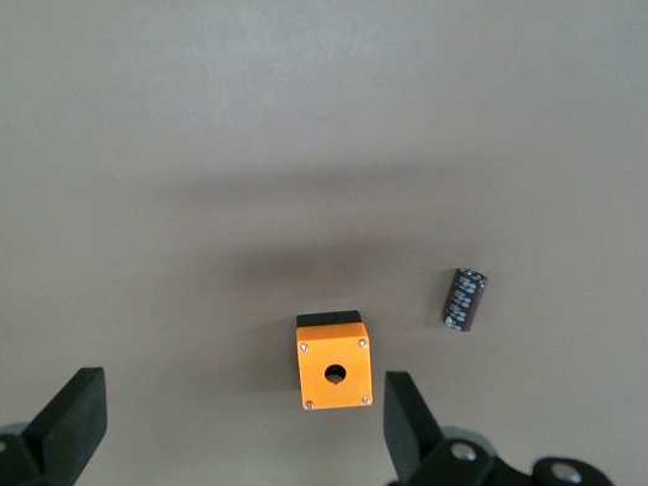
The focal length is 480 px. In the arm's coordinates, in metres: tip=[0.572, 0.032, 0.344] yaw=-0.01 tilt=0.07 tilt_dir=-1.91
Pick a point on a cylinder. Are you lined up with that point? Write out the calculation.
Cylinder: pixel (466, 299)
Going straight down, the gripper lands at: (275, 205)
Offset right in the picture ≈ 0.200 m
Offset up in the picture ≈ -0.098 m
Picture right, in the arm's axes = (cos(yaw), sin(yaw)) = (cos(-0.01), sin(-0.01)) = (1.000, -0.010)
Picture up, in the arm's axes = (-sin(yaw), cos(yaw)) = (0.010, 1.000)
Move = offset right × picture right + offset up × picture up = 0.200 × (1.000, -0.010) + (-0.098) × (0.010, 1.000) = (0.199, -0.100) m
Goal = tip + move = (0.572, 0.032) + (0.199, -0.100) = (0.771, -0.068) m
Length of the move = √(0.199² + (-0.100)²) = 0.223 m
Lined up (within 0.02 m)? 0.223 ≥ 0.02, so no
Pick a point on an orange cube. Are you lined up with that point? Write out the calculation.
Orange cube: pixel (332, 366)
Going straight down, the gripper lands at: (275, 205)
Offset right in the picture ≈ 0.059 m
Offset up in the picture ≈ -0.163 m
Picture right, in the arm's axes = (cos(yaw), sin(yaw)) = (cos(-0.01), sin(-0.01)) = (1.000, -0.010)
Picture up, in the arm's axes = (-sin(yaw), cos(yaw)) = (0.010, 1.000)
Move = offset right × picture right + offset up × picture up = 0.059 × (1.000, -0.010) + (-0.163) × (0.010, 1.000) = (0.057, -0.164) m
Goal = tip + move = (0.572, 0.032) + (0.057, -0.164) = (0.629, -0.132) m
Length of the move = √(0.057² + (-0.164)²) = 0.174 m
Lined up (within 0.02 m)? 0.174 ≥ 0.02, so no
